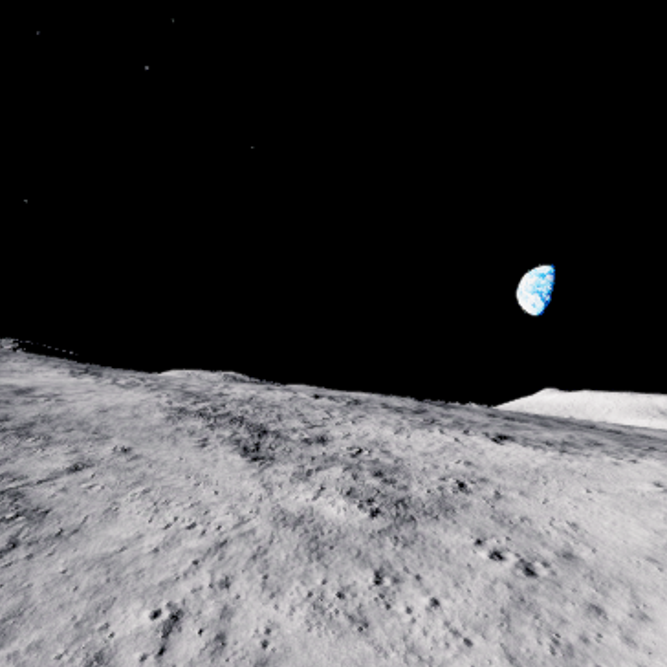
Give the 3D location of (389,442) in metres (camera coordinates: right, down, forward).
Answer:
(3.24, 6.54, 35.83)

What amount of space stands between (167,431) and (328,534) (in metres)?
17.7

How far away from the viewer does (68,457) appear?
82.2 ft

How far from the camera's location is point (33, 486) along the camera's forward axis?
813 inches

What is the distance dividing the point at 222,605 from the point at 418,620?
426cm

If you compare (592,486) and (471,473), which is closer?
(592,486)

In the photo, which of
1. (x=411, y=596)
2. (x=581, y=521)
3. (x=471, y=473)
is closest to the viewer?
(x=411, y=596)

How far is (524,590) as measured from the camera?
14602 millimetres

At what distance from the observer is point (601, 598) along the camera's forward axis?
14.3 metres

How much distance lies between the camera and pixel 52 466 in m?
23.4

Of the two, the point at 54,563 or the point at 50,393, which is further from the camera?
the point at 50,393

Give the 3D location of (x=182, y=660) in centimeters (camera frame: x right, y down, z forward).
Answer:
(-282, 604, 1119)

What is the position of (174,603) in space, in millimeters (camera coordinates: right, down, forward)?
(-3528, 5953, 13250)

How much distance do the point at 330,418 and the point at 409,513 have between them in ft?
87.5

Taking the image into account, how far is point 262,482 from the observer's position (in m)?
23.4

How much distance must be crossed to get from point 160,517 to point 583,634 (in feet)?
39.7

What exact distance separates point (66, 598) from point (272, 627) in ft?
15.3

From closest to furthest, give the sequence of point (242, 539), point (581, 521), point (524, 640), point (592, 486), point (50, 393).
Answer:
point (524, 640) → point (242, 539) → point (581, 521) → point (592, 486) → point (50, 393)

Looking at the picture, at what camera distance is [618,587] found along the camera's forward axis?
14874mm

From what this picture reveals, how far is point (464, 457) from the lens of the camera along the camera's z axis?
1253 inches

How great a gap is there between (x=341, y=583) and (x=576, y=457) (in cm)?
2339

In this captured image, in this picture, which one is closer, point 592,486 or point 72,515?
point 72,515

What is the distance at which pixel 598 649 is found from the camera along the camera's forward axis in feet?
39.6
